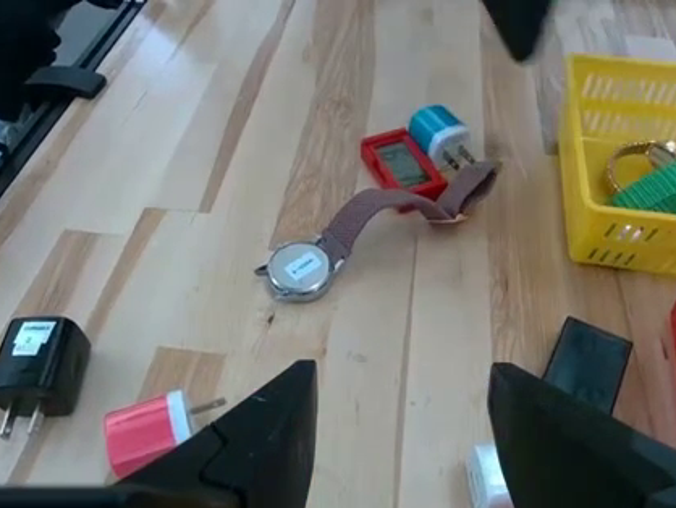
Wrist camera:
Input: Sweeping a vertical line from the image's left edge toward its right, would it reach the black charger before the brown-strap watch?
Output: Yes.
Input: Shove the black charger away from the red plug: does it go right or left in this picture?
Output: Left.
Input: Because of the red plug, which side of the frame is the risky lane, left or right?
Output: Left.
